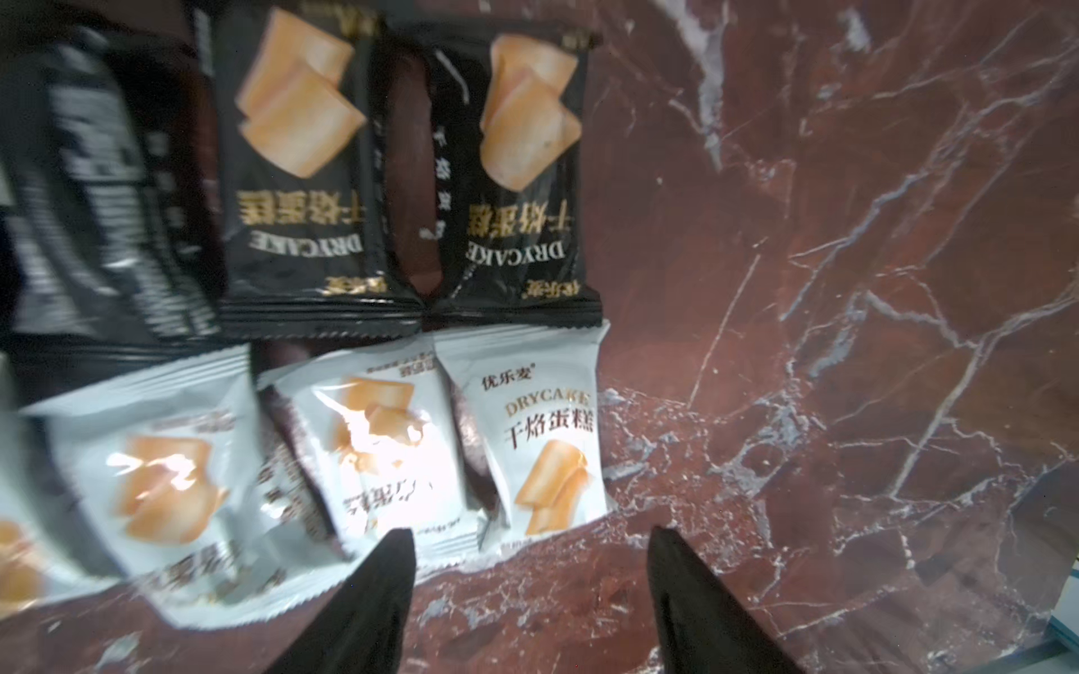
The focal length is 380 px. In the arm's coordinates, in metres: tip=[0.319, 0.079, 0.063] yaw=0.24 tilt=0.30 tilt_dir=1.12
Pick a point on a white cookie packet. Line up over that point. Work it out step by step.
White cookie packet: pixel (361, 403)
Spot straight below the gripper: (516, 483)
Error right in the image ≈ -0.046 m
Error up in the image ≈ 0.026 m
Image right, in the arm's axes = (cos(yaw), sin(yaw)) = (cos(0.24), sin(0.24)) = (0.971, 0.238)
Image up, in the arm's axes = (-sin(yaw), cos(yaw)) = (-0.238, 0.971)
Move = error right × image right + error up × image up = -0.046 × (0.971, 0.238) + 0.026 × (-0.238, 0.971) = (-0.051, 0.014) m
New position = tip + move = (0.319, 0.079) + (-0.051, 0.014) = (0.268, 0.093) m
Distance to move = √((-0.051)² + 0.014²) = 0.053 m
Lined up to begin with (within 0.02 m)? 0.053 ≥ 0.02, so no
